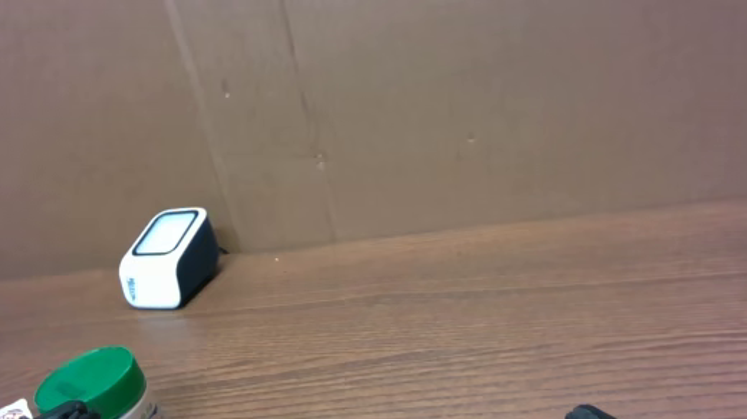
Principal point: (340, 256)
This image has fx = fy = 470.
**Along the camera axes (x forward, y left, z up), how far is the jar from the camera in each direction? Give signed values in centimeters.**
(31.3, 16.2, -8.3)

**In the camera's frame, with x forward, y left, z up, what is the (x, y, z) position of the white barcode scanner in centimeters?**
(55.2, 20.6, -1.3)

